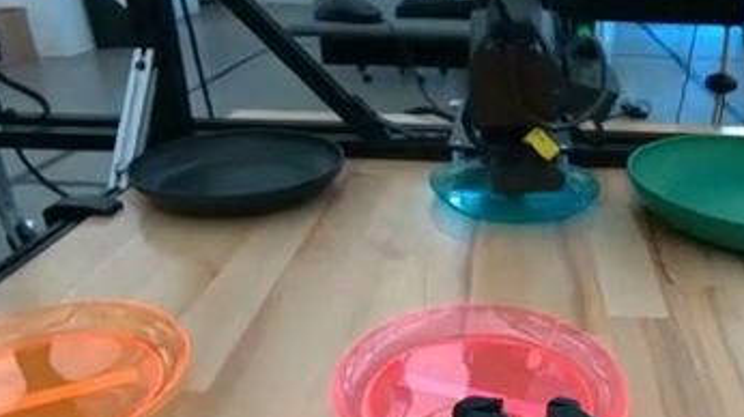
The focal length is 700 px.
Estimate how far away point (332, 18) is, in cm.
115.2
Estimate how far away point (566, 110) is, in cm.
56.8
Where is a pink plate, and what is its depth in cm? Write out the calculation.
Pixel: (478, 377)
Endpoints: (334, 373), (629, 407)
Size in the image = √((629 - 334)² + (407 - 373)²) = 297 px
Actual size ≈ 16.7 cm
Depth = focal length × actual size / size in the image = 700 × 16.7 / 297 = 39.4 cm
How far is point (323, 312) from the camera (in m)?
0.465
